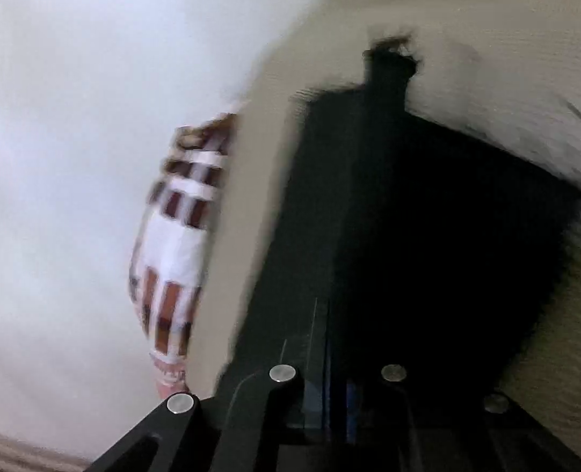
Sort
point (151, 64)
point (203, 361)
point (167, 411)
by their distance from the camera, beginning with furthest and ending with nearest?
point (151, 64) > point (203, 361) > point (167, 411)

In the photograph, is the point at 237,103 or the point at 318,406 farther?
the point at 237,103

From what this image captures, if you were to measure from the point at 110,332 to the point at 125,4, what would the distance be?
2.696 feet

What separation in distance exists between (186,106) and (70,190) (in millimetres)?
338

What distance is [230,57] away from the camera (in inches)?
24.24

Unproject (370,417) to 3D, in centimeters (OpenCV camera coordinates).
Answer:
(1.7, 4.3, 6.8)

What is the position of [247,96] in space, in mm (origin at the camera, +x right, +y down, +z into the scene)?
(-83, -250, 563)

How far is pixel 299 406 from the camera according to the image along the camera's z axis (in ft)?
0.25

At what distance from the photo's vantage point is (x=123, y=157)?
65.1 centimetres

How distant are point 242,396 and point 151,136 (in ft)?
2.26

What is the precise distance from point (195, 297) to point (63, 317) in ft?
1.71

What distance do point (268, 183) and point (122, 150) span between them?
490mm

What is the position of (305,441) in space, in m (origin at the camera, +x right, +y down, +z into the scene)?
(0.002, 0.047, 0.066)

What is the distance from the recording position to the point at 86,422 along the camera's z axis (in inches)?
36.89

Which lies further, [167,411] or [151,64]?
[151,64]

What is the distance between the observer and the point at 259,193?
1.150ft

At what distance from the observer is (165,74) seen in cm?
60.0

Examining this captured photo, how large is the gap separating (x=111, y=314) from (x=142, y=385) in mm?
291

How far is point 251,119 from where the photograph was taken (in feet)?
1.58

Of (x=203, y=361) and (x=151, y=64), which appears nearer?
(x=203, y=361)

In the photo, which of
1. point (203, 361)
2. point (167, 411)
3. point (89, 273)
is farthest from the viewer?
point (89, 273)

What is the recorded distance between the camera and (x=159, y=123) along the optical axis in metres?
0.64

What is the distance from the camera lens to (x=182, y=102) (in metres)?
0.63
